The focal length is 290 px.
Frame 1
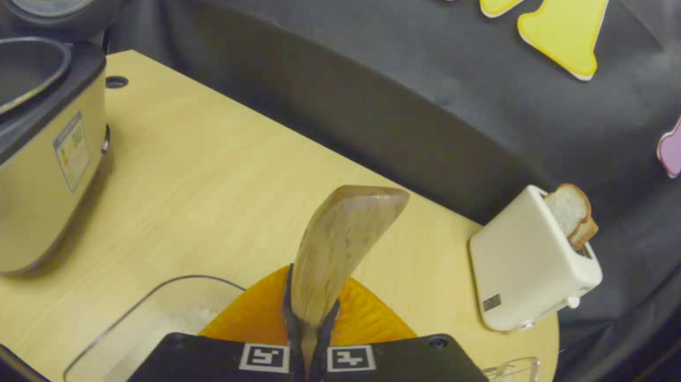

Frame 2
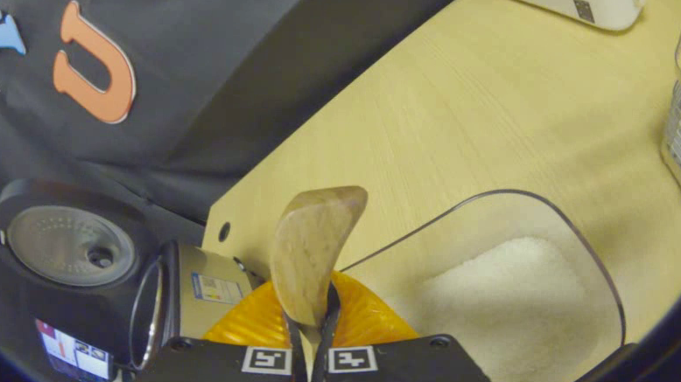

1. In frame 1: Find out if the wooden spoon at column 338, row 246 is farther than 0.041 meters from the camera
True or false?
true
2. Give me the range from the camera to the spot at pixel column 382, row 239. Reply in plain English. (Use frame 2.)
Judging by eye, the spot at pixel column 382, row 239 is 0.301 meters from the camera.
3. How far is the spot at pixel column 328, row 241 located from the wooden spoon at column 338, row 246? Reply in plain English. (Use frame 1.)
The direct distance between the spot at pixel column 328, row 241 and the wooden spoon at column 338, row 246 works out to 0.004 meters.
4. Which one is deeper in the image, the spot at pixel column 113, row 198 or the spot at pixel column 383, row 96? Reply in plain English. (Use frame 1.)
Ranking the spot at pixel column 383, row 96 and the spot at pixel column 113, row 198 by depth, the farther comes out as the spot at pixel column 383, row 96.
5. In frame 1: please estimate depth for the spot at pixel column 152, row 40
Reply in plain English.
The spot at pixel column 152, row 40 appears at a camera distance of 0.511 meters.
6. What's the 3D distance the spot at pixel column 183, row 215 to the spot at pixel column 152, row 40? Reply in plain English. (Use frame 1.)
The 3D distance between the spot at pixel column 183, row 215 and the spot at pixel column 152, row 40 comes to 0.620 meters.
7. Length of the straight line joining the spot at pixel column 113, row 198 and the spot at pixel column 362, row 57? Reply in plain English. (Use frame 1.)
Measured in 3D, the distance from the spot at pixel column 113, row 198 to the spot at pixel column 362, row 57 is 0.425 meters.
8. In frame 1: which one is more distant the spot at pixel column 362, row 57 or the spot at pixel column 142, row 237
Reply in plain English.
Of the spot at pixel column 362, row 57 and the spot at pixel column 142, row 237, the more distant from the viewpoint is the spot at pixel column 362, row 57.
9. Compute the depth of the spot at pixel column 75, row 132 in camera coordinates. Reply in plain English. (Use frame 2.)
The spot at pixel column 75, row 132 lies at roughly 0.538 meters from the camera.
